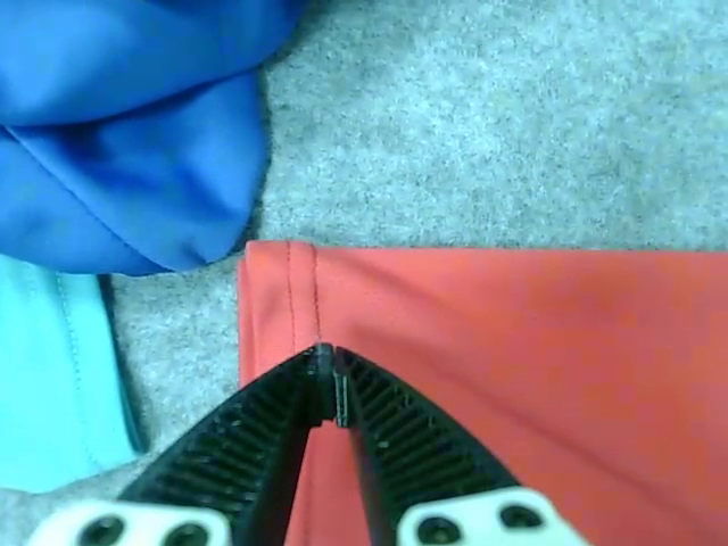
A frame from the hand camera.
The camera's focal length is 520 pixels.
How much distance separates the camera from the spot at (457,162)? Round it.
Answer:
About 16cm
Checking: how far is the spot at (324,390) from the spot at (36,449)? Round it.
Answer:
About 8cm
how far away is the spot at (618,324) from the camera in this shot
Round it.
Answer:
About 14cm
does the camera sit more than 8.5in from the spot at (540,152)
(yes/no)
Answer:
No
